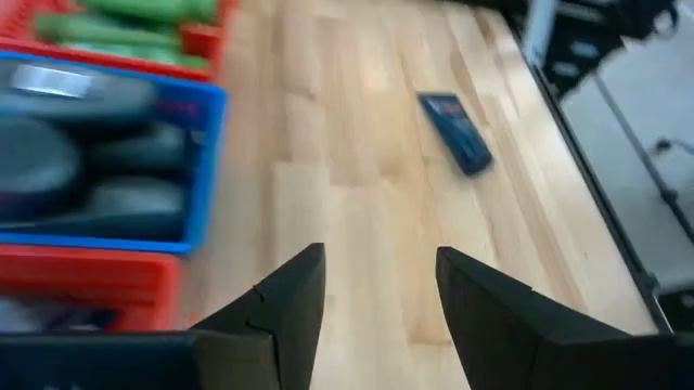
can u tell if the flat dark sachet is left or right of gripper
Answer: right
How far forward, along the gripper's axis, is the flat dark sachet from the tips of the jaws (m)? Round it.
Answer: 0.23 meters
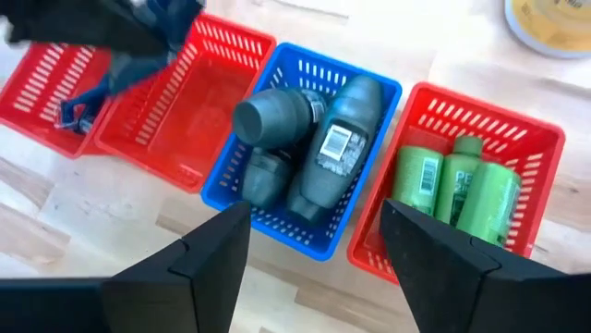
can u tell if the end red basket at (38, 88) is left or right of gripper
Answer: left
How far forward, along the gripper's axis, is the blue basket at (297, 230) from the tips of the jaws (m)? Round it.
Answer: 0.13 meters
